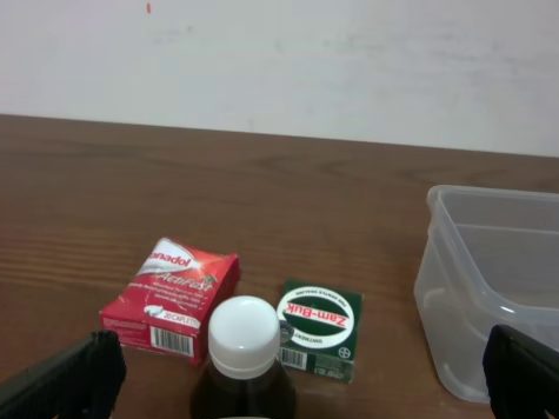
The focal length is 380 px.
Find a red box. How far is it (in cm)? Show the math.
Location: (172, 298)
Endpoints: (146, 349), (190, 247)
Span in the image = √((190 - 146)² + (349 - 247)²) = 111 px
Physical span ≈ 8.2 cm
Distance = focal length · physical span / span in the image = 380 · 8.2 / 111 = 28.1 cm
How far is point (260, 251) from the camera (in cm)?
37.2
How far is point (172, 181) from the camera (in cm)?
46.8
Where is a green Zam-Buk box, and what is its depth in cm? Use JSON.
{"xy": [318, 330], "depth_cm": 26.5}
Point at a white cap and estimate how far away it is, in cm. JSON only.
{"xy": [244, 360], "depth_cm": 15.4}
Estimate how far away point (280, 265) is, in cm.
35.8
